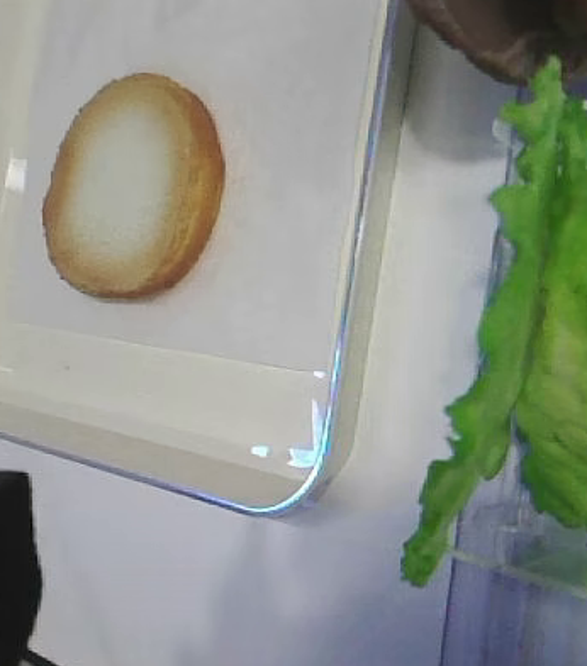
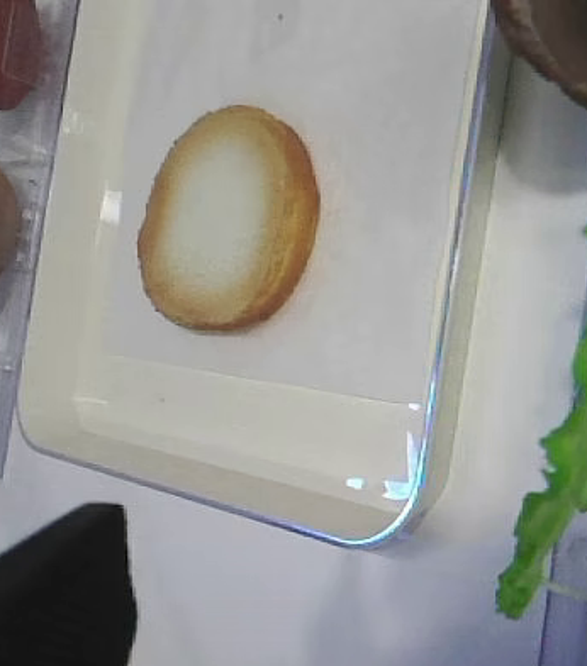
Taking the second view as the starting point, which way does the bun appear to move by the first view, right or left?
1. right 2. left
2
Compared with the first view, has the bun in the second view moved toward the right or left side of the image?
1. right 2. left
1
